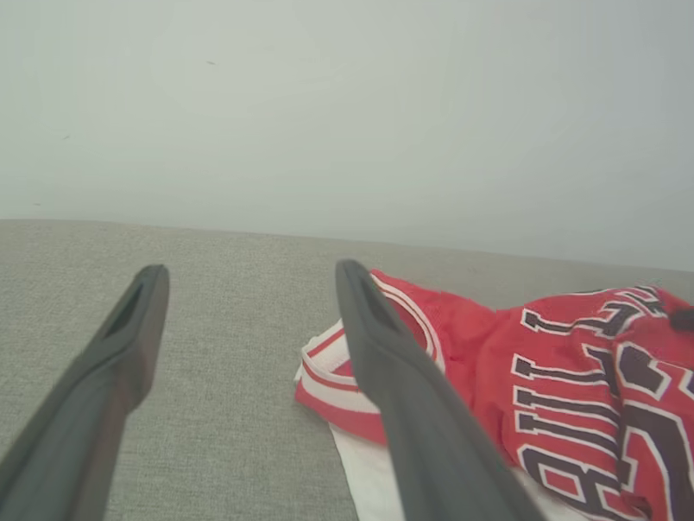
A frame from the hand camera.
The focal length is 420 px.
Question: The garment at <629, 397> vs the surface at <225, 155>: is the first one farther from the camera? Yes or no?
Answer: no

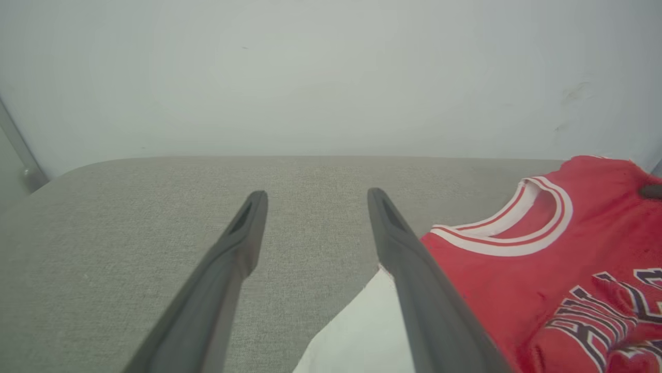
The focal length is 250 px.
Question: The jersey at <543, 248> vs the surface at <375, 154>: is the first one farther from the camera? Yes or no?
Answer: no

